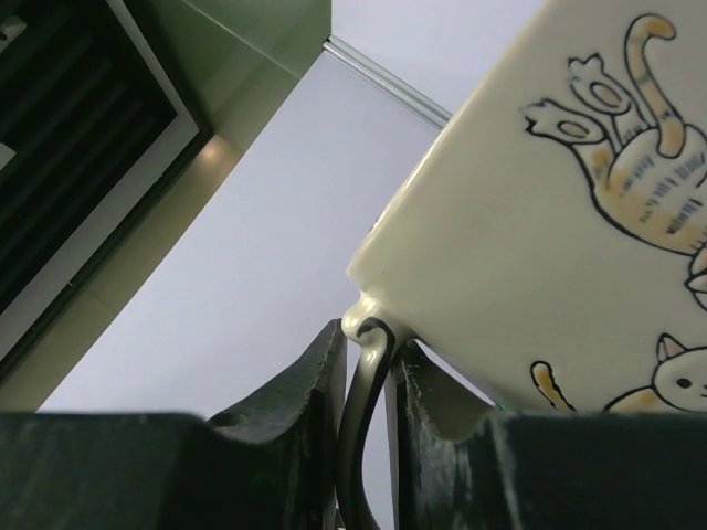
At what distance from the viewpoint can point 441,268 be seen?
110 millimetres

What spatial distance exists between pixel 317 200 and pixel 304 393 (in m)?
0.921

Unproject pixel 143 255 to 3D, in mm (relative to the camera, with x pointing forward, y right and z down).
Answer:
(2594, -1129, -50)

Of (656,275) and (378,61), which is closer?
(656,275)

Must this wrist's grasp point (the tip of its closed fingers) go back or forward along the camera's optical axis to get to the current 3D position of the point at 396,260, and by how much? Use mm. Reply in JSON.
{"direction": "back", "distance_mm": 36}

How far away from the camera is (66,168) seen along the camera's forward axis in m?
2.404

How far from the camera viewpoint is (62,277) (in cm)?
251.2

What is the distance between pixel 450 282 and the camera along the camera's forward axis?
11.0cm

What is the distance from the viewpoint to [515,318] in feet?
0.354

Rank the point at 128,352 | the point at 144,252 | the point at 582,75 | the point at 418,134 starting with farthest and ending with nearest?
the point at 144,252 → the point at 418,134 → the point at 128,352 → the point at 582,75

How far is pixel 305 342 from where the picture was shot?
36.19 inches

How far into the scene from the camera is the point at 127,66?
7.817ft

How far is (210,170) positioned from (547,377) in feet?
9.122

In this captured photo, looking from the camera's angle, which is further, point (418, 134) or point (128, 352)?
point (418, 134)

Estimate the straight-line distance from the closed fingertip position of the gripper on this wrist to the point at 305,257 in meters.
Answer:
0.820

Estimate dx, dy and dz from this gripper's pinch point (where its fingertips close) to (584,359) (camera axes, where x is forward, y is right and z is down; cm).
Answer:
(-4.3, 4.9, 0.1)

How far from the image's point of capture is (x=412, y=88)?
101.8 centimetres

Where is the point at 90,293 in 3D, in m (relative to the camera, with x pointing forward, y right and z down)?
(2.563, -1.397, 0.150)

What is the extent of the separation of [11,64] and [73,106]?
310 millimetres

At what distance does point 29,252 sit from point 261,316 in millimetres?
2087

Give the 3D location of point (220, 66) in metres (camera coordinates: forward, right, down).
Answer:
(2.208, -0.608, -0.908)

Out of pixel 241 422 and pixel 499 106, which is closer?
pixel 241 422

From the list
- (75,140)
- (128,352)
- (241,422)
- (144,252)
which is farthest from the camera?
(144,252)

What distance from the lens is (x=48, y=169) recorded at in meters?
2.288

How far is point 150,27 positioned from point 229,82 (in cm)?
44.2

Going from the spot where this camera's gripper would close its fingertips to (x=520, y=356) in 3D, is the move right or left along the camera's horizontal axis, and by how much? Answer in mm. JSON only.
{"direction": "right", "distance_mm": 35}

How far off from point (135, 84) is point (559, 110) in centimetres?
279.8
